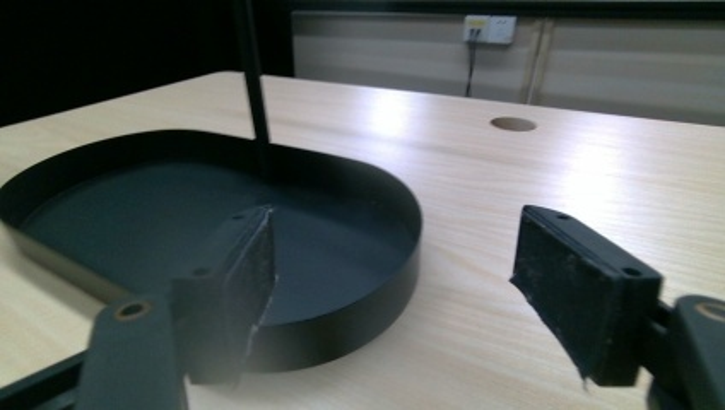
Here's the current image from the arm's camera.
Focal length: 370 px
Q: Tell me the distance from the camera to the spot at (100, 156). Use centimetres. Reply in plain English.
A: I'd say 31.3 centimeters.
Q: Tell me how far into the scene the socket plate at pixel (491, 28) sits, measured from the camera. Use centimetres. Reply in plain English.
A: Maybe 124.8 centimeters.
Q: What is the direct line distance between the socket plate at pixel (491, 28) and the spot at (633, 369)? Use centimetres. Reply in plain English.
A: It's about 138.8 centimeters.
